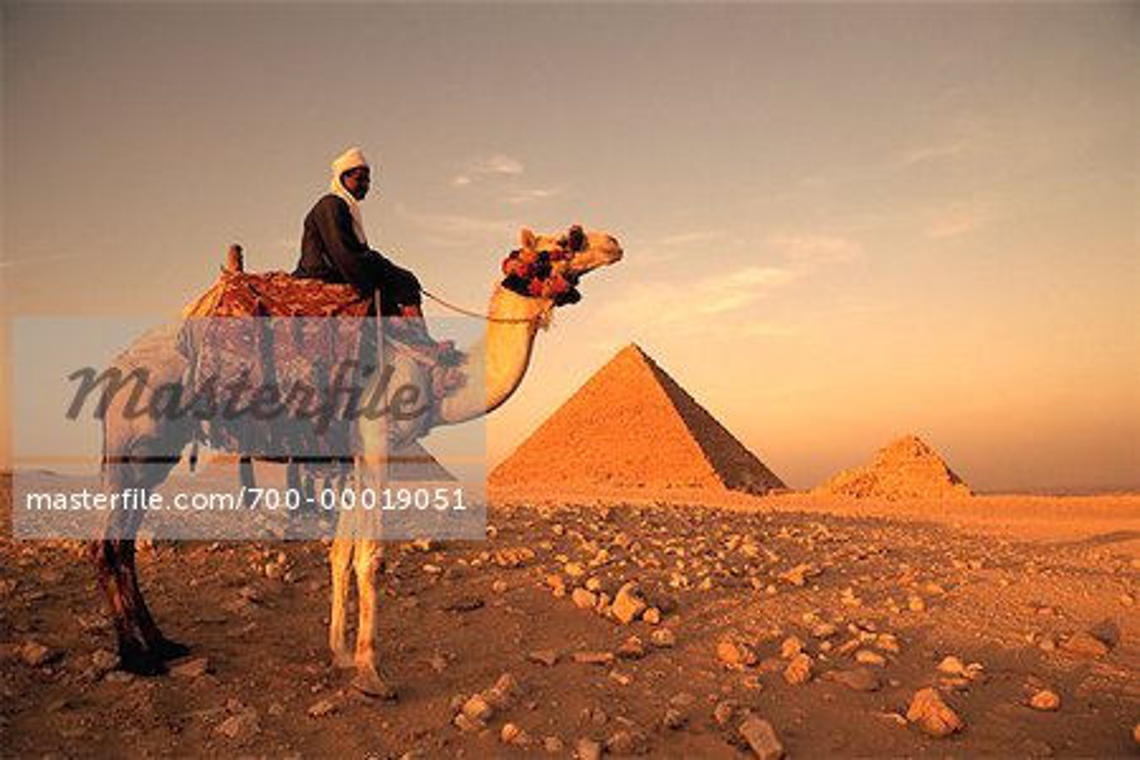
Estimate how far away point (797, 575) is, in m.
8.430
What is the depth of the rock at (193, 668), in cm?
553.7
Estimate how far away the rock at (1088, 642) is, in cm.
620.7
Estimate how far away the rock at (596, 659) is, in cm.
585.9
